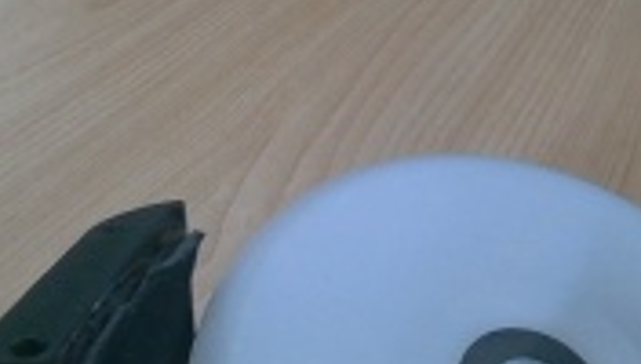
Say which is nearer to the lens: the spot at 111,34 or the spot at 132,351. Of the spot at 111,34 and the spot at 132,351, nearest the camera position is the spot at 132,351.
What's the depth to the spot at 577,125? The z-distance from the camera to the spot at 577,125 is 0.322 meters.
How far into the scene is the spot at 143,256, counting from the camera? From the viewpoint of this photo, the spot at 143,256 is 0.084 meters away.
Is the spot at 20,289 at less than 0.4 meters from the camera? Yes.
Estimate the distance that separates the spot at 111,34 and the spot at 617,351. A string stretched from the spot at 111,34 to the spot at 617,351 would measure 0.255 meters.
Guess how far the spot at 617,351 is from the lens. Seen from the camera, the spot at 617,351 lies at a depth of 0.090 meters.
If I'm looking through this camera, how far away is the spot at 504,267? The photo places the spot at 504,267 at a depth of 0.096 meters.
